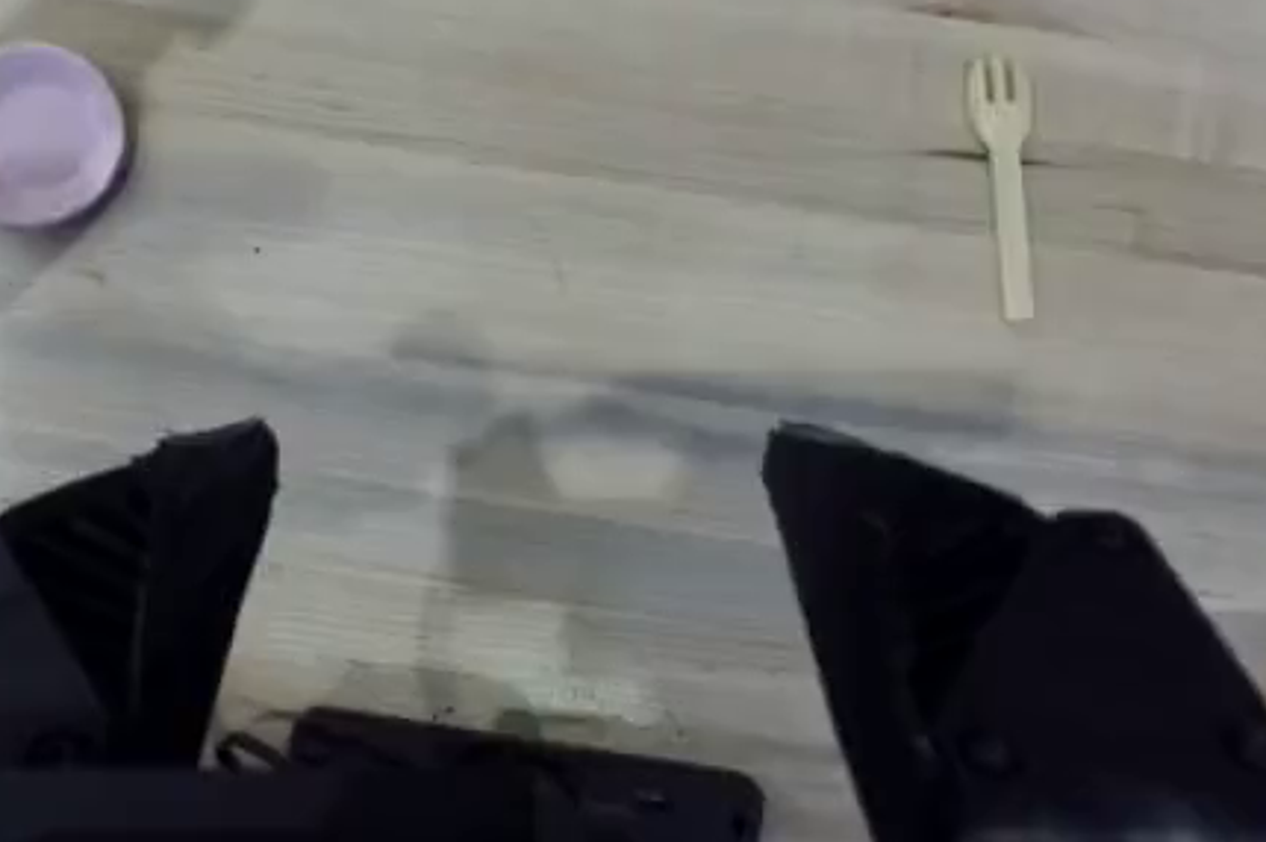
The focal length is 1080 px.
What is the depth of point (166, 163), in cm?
47.0
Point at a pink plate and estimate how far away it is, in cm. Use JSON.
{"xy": [36, 139], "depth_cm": 46.6}
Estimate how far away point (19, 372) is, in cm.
47.0
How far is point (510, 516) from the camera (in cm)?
46.6
